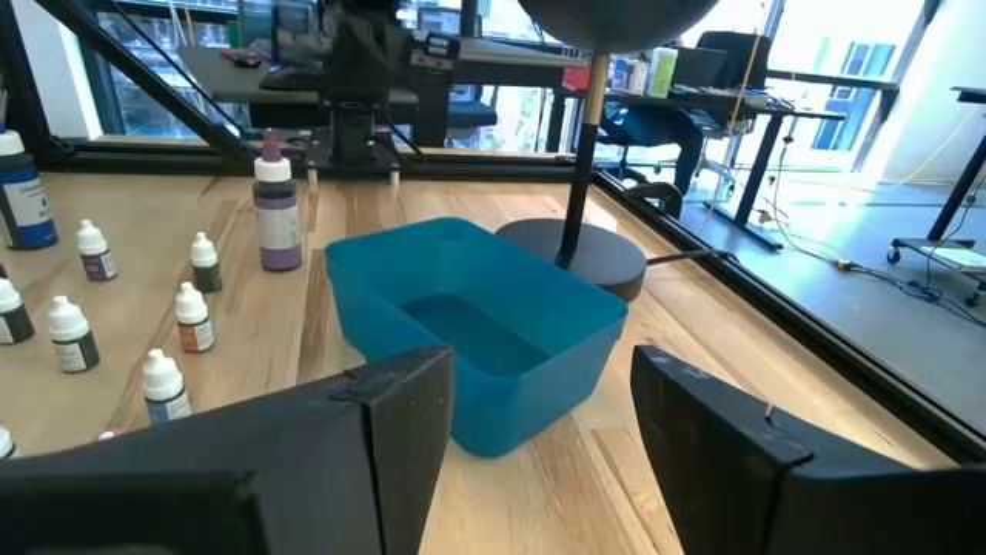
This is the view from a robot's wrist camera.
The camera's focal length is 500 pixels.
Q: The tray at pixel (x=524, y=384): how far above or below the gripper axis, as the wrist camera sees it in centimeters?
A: down by 7.7 centimetres
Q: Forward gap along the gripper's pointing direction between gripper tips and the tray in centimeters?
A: roughly 11.6 centimetres
